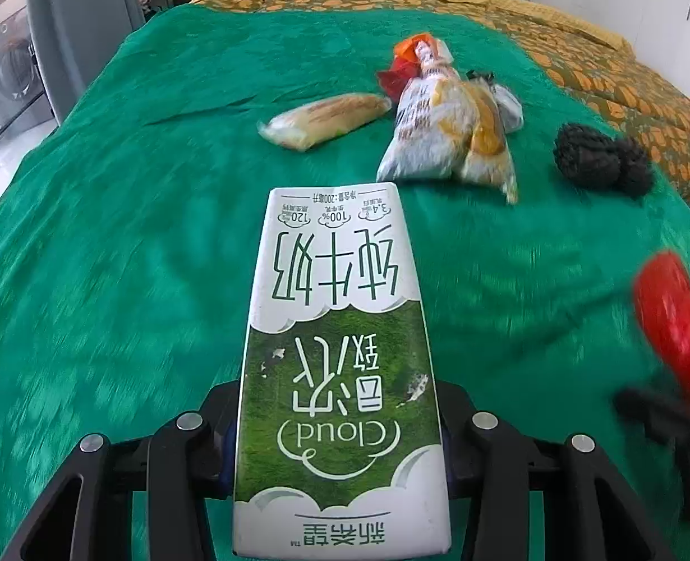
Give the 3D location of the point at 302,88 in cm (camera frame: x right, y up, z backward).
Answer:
(-3.7, 16.7, -26.6)

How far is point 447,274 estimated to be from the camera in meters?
0.15

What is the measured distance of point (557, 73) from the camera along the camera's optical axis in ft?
1.36

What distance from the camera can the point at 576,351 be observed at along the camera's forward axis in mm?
126

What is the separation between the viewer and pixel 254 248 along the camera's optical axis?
158 mm

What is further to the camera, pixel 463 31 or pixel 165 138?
pixel 463 31

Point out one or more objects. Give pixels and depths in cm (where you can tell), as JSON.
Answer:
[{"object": "wrapped bread roll", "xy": [328, 120], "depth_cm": 20.3}, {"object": "green cloth", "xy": [87, 235], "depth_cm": 16.0}, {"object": "orange wrapper", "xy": [409, 55], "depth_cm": 24.8}, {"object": "yellow snack packet", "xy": [446, 123], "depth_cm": 16.5}, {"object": "orange-patterned cover", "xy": [620, 67]}]

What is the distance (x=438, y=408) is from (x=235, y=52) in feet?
1.45

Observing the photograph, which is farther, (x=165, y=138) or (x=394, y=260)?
(x=165, y=138)

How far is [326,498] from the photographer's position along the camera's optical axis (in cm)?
6.2

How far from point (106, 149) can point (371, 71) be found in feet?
0.84

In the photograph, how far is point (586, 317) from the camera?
136 millimetres

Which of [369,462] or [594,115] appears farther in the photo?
[594,115]

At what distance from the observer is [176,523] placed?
44mm

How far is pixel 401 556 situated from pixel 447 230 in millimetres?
147

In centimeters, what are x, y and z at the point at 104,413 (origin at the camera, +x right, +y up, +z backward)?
(-9.5, -5.3, -10.4)

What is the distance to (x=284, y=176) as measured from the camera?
7.51 inches

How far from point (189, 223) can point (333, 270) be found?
0.351 feet
